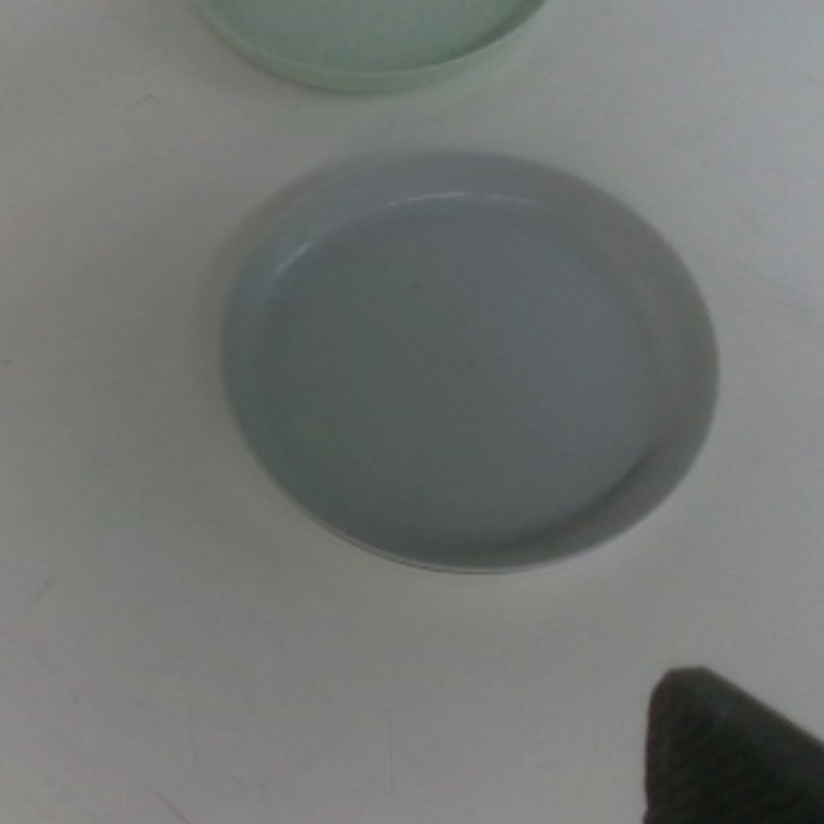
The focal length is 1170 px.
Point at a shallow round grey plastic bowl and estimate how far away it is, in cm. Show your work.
Position in the image: (469, 352)
Edge pixels: (222, 361), (716, 361)
Apparent size = 716 - 222 = 494 px
Actual size ≈ 18.1 cm
Depth = focal length × actual size / apparent size = 1170 × 18.1 / 494 = 42.9 cm
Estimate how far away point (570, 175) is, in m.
0.471
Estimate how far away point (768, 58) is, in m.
0.517
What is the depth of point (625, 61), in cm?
52.1
